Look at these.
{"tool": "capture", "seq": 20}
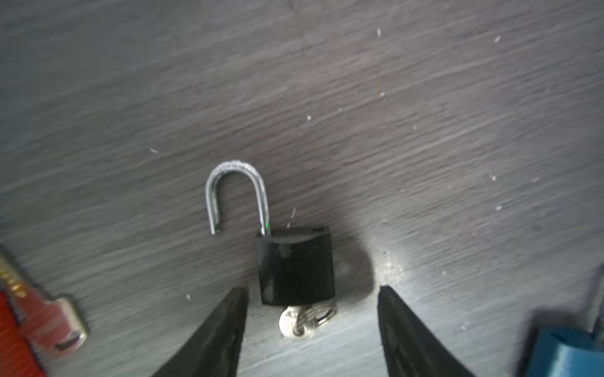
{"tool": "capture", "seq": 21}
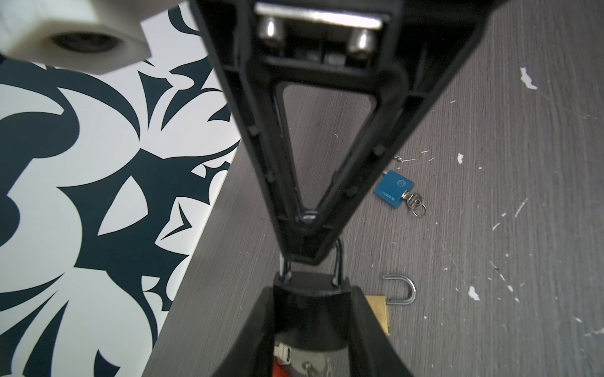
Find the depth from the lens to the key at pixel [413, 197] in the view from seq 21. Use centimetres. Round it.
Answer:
The key at pixel [413, 197] in the view from seq 21 appears at a camera distance of 26cm.
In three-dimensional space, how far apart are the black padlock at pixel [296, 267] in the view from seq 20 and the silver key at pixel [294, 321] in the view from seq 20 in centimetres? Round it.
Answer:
Straight-line distance, the black padlock at pixel [296, 267] in the view from seq 20 to the silver key at pixel [294, 321] in the view from seq 20: 3cm.
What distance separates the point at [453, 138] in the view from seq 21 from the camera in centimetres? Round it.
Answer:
The distance between the lens and the point at [453, 138] in the view from seq 21 is 27cm.
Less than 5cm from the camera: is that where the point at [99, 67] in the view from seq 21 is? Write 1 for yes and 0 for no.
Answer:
0
